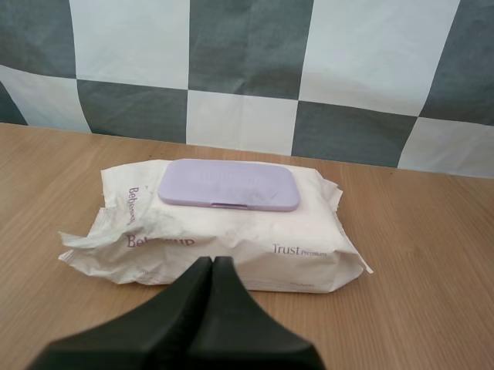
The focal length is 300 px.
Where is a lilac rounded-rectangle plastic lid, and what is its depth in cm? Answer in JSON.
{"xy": [199, 183], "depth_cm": 23.8}
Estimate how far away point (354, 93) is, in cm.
39.0
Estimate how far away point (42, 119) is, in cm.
46.3
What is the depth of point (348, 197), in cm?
36.7
